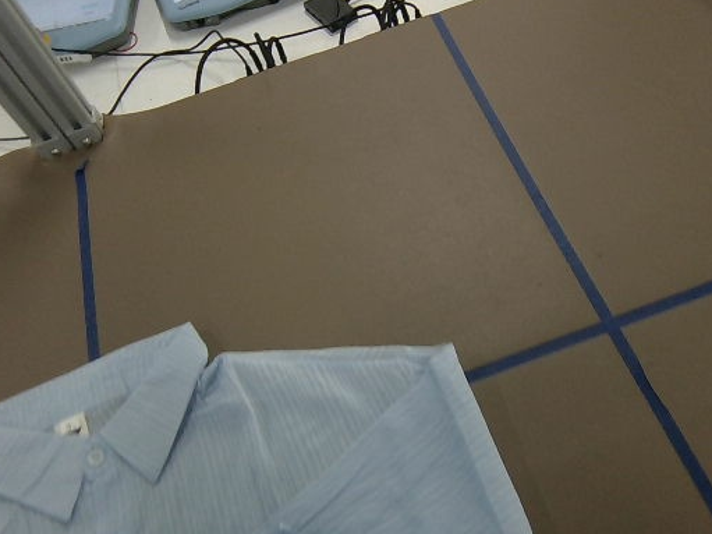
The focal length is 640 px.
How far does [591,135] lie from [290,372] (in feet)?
1.104

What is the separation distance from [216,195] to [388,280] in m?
0.194

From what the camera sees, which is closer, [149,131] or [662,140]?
[662,140]

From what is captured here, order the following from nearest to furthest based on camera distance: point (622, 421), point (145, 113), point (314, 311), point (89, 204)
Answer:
point (622, 421)
point (314, 311)
point (89, 204)
point (145, 113)

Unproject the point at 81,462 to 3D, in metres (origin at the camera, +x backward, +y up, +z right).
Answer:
(-0.484, -0.144, -0.202)

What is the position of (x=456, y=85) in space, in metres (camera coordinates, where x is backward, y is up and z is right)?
(-0.635, 0.179, 0.099)

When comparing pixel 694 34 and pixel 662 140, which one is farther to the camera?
pixel 694 34

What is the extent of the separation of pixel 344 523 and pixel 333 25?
0.662 meters

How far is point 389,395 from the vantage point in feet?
1.540

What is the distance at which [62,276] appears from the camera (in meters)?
0.595

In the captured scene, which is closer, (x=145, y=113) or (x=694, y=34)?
(x=694, y=34)

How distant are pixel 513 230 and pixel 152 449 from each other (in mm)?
330

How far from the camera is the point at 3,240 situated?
0.632m

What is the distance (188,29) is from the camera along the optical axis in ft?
3.042

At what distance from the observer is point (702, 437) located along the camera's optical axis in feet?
1.373

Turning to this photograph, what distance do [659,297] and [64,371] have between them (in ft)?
1.566

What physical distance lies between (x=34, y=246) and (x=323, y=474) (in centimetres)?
36.7

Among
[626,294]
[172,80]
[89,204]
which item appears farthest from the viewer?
[172,80]

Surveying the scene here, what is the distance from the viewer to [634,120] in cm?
57.0

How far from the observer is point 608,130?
1.872 feet

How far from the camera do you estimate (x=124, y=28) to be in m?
0.916

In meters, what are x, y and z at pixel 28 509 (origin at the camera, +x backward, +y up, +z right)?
(-0.470, -0.174, -0.234)

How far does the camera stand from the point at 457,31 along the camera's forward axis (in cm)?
67.6
